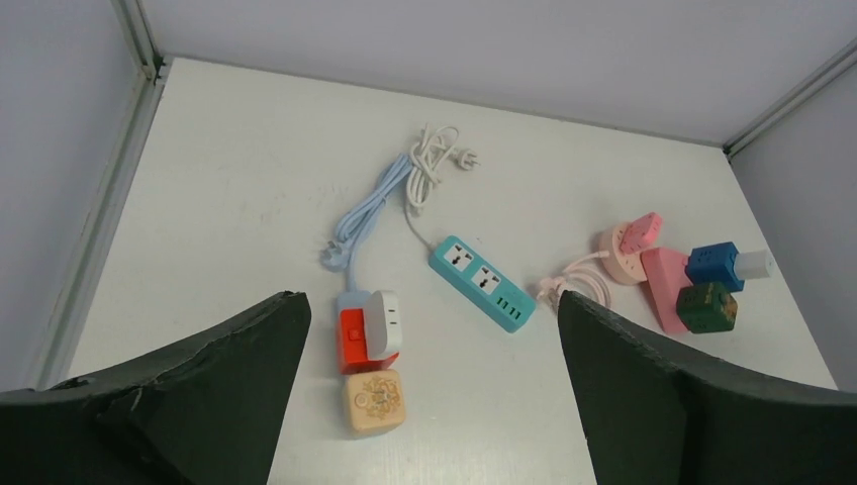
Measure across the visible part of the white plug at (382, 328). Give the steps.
True span: about 6.7 cm
Endpoints: (380, 290), (384, 358)
Apparent span = sqrt((384 - 380)^2 + (358 - 290)^2) = 68 px
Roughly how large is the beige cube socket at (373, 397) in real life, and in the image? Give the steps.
True span: about 6.0 cm
Endpoints: (370, 371), (378, 432)
Apparent span = sqrt((378 - 370)^2 + (432 - 371)^2) = 62 px
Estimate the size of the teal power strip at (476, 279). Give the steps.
True span: about 15.7 cm
Endpoints: (437, 247), (526, 320)
Apparent span = sqrt((526 - 437)^2 + (320 - 247)^2) = 115 px
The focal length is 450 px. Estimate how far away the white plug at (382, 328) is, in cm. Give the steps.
Distance from the camera = focal length * true span / apparent span = 450 * 6.7 / 68 = 44.3 cm
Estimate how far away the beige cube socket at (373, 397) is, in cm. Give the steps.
Distance from the camera = focal length * true span / apparent span = 450 * 6.0 / 62 = 43.5 cm
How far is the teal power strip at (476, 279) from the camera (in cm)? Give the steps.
Distance from the camera = focal length * true span / apparent span = 450 * 15.7 / 115 = 61.4 cm
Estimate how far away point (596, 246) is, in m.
0.731
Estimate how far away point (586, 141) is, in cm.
85.3
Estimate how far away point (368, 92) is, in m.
0.778
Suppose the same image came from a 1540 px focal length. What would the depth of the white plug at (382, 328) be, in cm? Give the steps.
Distance from the camera = focal length * true span / apparent span = 1540 * 6.7 / 68 = 151.7 cm
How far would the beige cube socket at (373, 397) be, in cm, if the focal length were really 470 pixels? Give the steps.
Distance from the camera = focal length * true span / apparent span = 470 * 6.0 / 62 = 45.5 cm
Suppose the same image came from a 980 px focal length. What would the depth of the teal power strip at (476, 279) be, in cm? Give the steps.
Distance from the camera = focal length * true span / apparent span = 980 * 15.7 / 115 = 133.8 cm
